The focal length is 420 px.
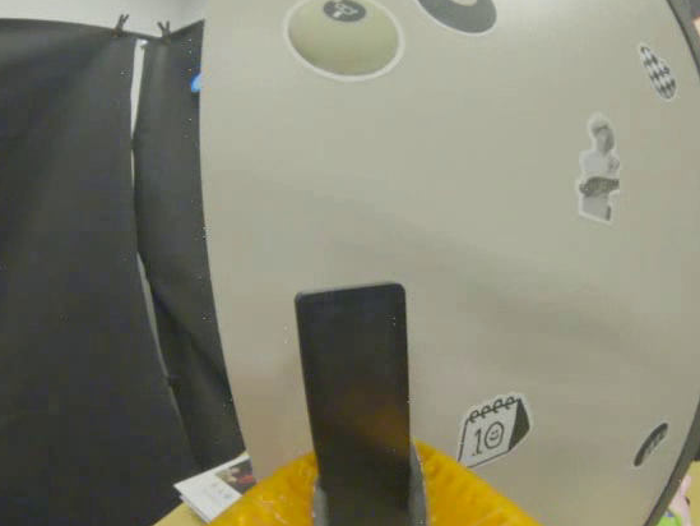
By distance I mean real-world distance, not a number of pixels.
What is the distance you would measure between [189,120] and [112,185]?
29.7 cm

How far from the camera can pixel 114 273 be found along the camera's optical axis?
1005mm

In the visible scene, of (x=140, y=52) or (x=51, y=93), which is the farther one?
(x=140, y=52)

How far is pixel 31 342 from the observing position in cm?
79.4

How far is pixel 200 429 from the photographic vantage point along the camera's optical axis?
3.696ft

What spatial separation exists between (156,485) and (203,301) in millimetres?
683

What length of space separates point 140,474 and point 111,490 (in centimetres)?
11.8

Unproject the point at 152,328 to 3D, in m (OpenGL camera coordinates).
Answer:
(-0.577, -0.207, -1.106)

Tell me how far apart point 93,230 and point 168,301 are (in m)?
0.317

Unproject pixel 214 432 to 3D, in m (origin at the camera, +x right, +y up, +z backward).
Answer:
(-0.413, -0.570, -1.111)

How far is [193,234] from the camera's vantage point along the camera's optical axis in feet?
3.524

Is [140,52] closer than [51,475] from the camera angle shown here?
No

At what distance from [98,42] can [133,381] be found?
114.9 cm

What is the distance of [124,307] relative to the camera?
3.361 ft

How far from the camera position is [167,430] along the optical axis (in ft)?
3.550

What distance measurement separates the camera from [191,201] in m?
1.072

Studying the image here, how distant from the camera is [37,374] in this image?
0.794 m

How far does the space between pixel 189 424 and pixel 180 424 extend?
30 millimetres

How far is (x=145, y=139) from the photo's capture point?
1.082 metres

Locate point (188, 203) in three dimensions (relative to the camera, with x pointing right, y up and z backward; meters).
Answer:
(-0.441, 0.192, -1.074)
